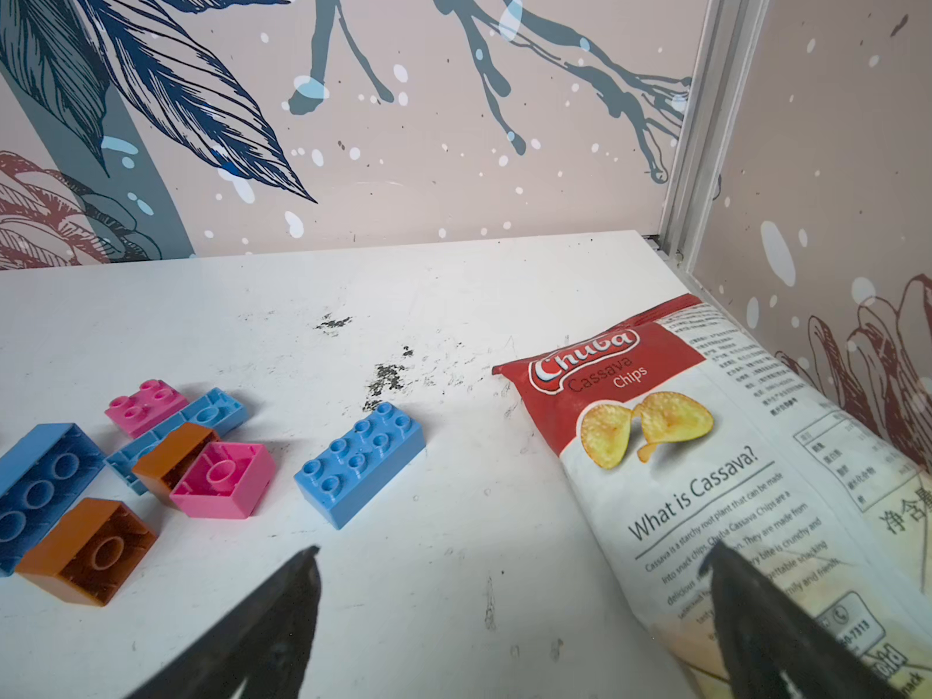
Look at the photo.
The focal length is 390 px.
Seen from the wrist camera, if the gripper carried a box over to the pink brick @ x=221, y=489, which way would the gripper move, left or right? left
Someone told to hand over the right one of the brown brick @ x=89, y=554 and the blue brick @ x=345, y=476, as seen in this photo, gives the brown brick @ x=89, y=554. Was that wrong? yes
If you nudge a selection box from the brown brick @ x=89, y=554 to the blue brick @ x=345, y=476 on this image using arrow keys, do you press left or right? right
